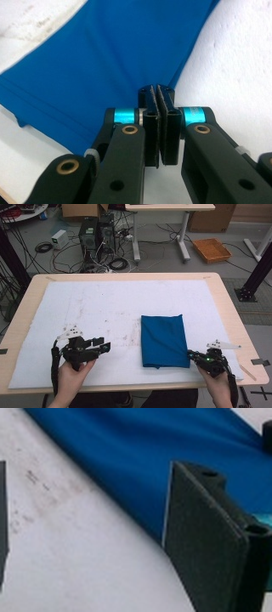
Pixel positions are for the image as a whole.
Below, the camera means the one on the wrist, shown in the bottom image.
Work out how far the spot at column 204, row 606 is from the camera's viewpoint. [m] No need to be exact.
0.10
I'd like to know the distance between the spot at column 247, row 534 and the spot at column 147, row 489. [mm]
191
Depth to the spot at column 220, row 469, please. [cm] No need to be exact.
34
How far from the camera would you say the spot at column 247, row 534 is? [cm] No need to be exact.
8
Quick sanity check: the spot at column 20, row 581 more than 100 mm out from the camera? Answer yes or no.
Yes
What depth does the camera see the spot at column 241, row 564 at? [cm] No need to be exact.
8
